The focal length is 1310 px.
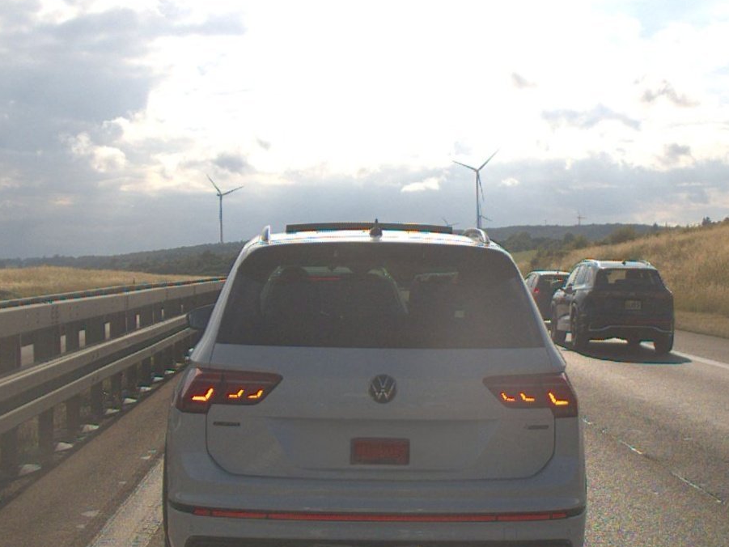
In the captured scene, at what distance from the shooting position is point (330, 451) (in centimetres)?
504

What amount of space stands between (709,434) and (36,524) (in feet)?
22.4

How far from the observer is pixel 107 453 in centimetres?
1066

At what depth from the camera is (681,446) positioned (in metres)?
11.3

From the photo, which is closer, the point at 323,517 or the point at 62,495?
the point at 323,517

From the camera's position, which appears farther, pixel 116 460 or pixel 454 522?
pixel 116 460

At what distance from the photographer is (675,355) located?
77.3 ft

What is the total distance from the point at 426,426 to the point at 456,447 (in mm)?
283

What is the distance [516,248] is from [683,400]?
10.1 m

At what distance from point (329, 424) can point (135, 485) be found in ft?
13.7

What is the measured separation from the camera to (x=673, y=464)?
33.7ft

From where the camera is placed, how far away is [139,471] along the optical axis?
31.5ft

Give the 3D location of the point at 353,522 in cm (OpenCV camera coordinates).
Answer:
(-4, 90, 496)

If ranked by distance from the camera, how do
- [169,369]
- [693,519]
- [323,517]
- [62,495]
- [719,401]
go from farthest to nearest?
[169,369]
[719,401]
[62,495]
[693,519]
[323,517]

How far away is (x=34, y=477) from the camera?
390 inches

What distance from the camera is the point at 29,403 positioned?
8920mm

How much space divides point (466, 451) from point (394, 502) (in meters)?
0.37

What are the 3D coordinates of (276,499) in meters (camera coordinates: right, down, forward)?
(-0.35, 0.87, 5.25)

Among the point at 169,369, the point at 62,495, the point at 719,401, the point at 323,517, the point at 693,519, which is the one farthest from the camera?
the point at 169,369

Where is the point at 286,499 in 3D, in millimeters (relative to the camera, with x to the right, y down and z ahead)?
(-314, 864, 5244)

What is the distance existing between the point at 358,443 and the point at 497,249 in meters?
0.92

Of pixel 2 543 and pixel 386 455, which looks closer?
pixel 386 455

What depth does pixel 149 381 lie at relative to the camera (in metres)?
17.8
